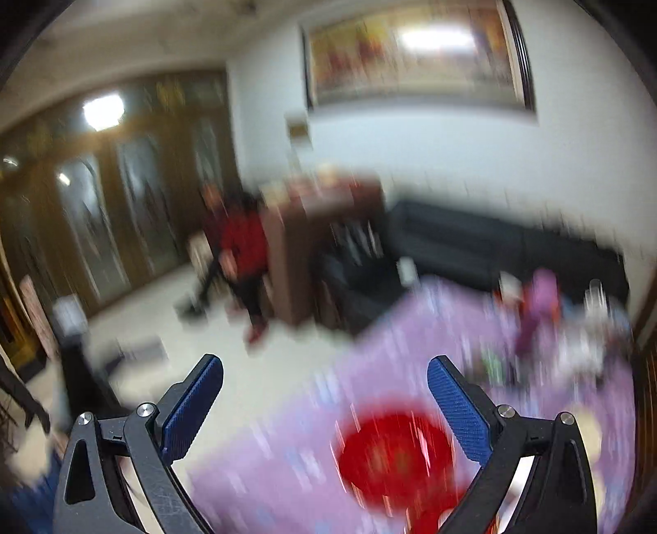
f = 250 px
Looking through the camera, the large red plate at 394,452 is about 0.37 metres away.
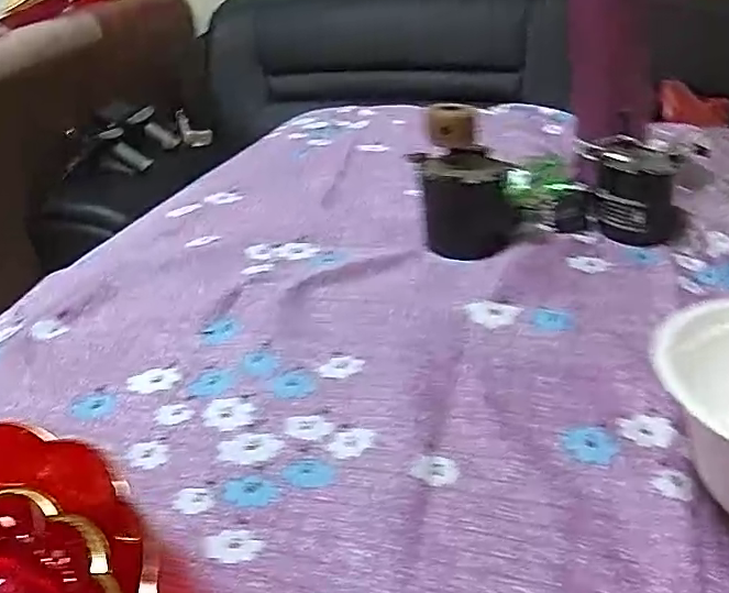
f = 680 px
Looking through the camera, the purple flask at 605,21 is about 0.46 metres away.
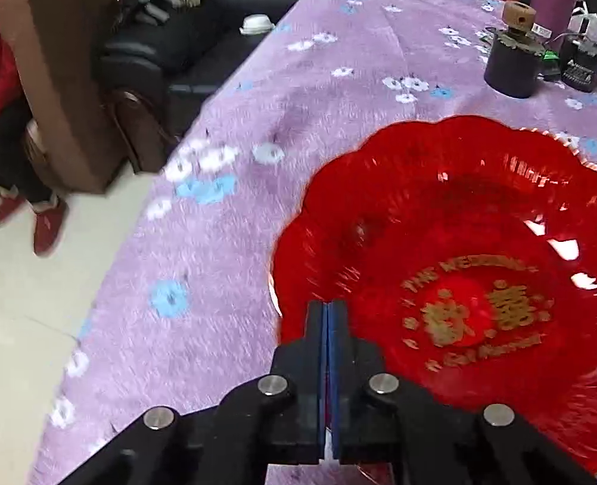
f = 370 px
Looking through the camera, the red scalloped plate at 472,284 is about 0.18 metres away.
